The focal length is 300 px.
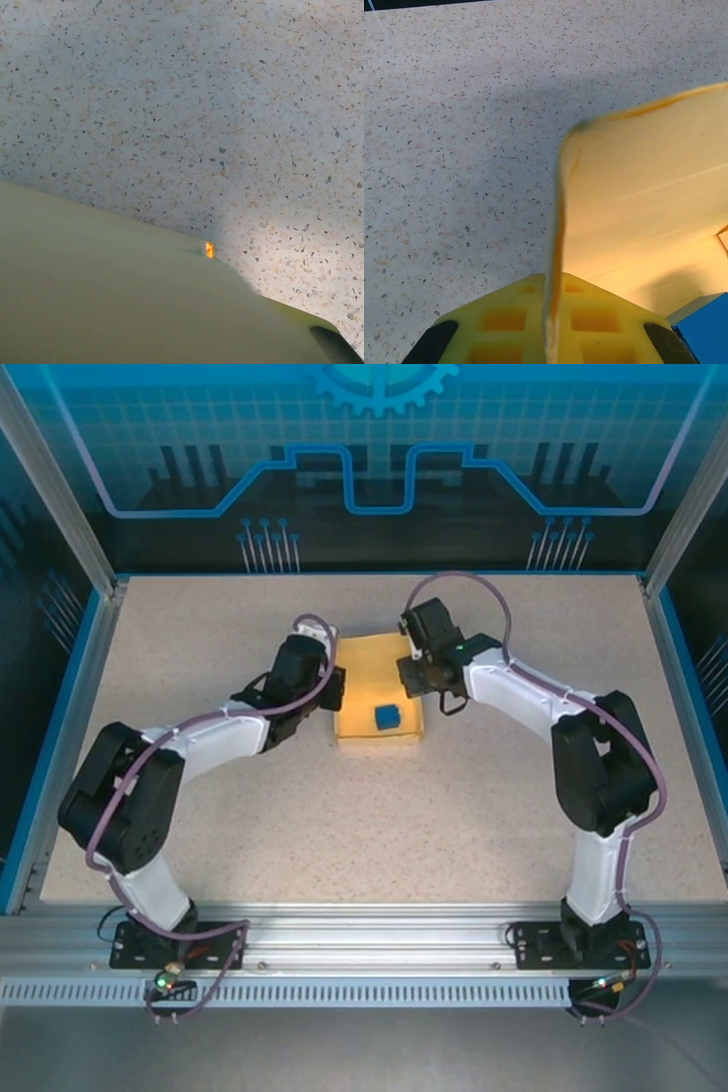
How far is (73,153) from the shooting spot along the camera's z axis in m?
0.20

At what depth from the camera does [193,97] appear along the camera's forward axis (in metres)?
0.20

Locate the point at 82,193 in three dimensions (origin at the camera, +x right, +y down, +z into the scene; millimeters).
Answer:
(-64, 7, 195)

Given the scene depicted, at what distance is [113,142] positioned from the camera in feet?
0.65

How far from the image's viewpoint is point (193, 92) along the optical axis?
0.20 m

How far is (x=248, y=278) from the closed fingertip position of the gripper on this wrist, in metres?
0.10

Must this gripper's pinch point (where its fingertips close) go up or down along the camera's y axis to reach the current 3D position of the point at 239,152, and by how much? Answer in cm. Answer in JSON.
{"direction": "up", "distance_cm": 5.5}

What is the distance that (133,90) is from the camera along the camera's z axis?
0.671ft

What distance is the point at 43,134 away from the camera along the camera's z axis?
203mm

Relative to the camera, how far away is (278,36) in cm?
20.6

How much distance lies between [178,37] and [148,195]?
0.372 ft

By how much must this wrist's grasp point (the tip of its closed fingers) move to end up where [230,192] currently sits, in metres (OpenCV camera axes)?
(0.024, -0.029, 0.097)

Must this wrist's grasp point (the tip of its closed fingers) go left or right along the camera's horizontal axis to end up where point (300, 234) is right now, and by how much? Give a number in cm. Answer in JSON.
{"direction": "right", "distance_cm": 6.7}

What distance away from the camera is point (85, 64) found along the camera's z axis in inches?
8.26

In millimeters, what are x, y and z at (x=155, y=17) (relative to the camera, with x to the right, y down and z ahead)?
(-19, -118, 213)

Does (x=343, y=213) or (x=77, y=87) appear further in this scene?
(x=77, y=87)

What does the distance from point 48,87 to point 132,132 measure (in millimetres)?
66

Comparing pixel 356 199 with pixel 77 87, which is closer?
pixel 356 199

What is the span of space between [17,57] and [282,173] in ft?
0.65

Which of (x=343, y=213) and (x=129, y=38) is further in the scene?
(x=129, y=38)

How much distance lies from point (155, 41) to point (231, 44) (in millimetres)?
54

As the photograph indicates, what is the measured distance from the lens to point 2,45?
0.707 feet

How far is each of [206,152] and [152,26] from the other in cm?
9.9

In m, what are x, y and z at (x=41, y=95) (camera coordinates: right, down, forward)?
(-0.095, -0.058, 0.208)
